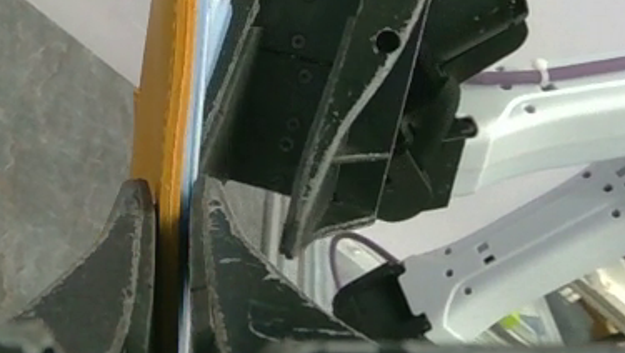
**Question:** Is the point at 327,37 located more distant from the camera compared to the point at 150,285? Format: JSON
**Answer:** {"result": true}

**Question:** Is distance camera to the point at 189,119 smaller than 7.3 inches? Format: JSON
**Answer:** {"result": true}

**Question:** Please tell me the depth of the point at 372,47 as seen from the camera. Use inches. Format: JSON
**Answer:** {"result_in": 9.3}

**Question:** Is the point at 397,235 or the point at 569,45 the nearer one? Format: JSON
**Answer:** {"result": "point at 569,45"}

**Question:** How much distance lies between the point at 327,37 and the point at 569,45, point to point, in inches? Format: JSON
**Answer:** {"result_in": 23.7}

